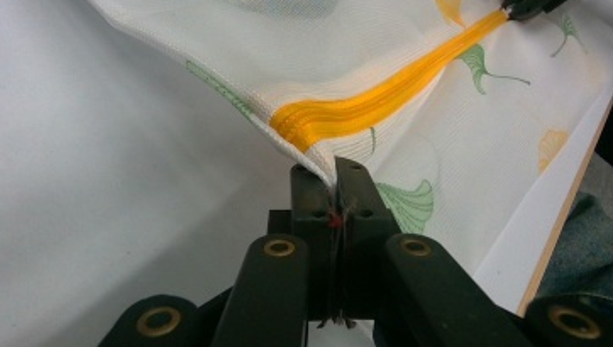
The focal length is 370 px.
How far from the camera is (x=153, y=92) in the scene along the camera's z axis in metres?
0.13

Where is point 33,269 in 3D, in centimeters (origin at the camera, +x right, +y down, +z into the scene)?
(-7.6, 2.7, 9.8)

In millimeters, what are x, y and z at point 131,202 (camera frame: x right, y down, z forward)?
(-57, 9, 116)

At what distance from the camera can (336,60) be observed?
0.587 ft

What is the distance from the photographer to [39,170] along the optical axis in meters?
0.11

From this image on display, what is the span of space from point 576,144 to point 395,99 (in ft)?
0.48

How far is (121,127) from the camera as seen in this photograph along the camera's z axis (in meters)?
0.12

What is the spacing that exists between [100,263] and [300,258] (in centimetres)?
7.0

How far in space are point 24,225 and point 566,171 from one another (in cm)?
27.0

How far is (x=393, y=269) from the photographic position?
6.7cm

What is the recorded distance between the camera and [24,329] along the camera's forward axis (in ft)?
0.30

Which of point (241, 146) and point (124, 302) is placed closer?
point (124, 302)

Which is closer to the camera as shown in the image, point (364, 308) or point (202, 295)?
point (364, 308)

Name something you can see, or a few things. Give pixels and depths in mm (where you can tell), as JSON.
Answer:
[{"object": "white sheet", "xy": [85, 185], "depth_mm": 112}, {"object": "orange zipper band", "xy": [371, 102]}, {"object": "mesh bag", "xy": [371, 51]}]

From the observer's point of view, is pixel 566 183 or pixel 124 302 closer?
pixel 124 302

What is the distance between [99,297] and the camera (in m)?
0.10

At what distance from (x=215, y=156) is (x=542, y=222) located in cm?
17.4

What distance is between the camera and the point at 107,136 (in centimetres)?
12.2
